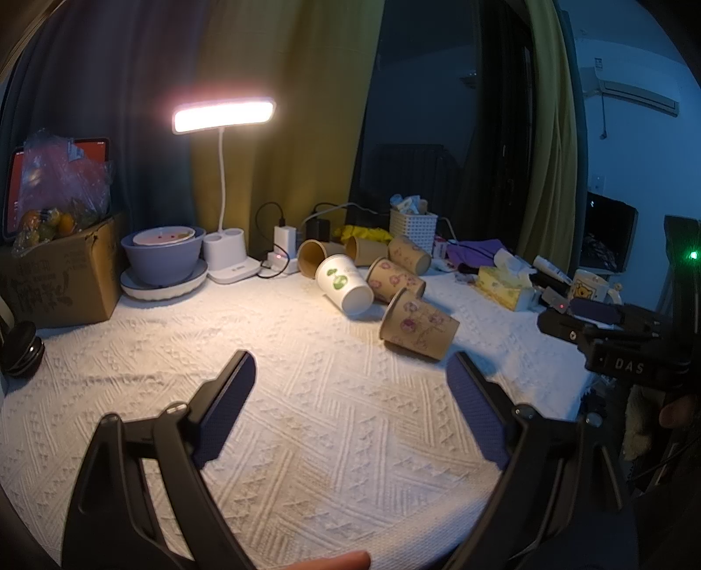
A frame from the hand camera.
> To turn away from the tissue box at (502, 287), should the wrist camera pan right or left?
Left
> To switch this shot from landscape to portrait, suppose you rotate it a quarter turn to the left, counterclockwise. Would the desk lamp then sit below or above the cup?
Below
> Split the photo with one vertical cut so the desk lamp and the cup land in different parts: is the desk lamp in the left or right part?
Left
